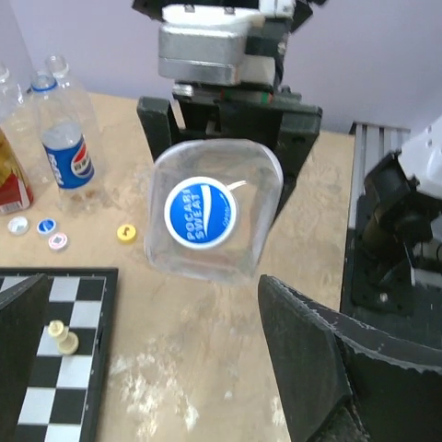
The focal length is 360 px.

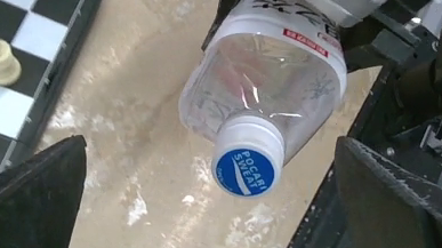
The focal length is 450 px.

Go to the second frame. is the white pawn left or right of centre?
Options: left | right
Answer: left
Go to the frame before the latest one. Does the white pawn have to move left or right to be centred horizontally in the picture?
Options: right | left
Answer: right
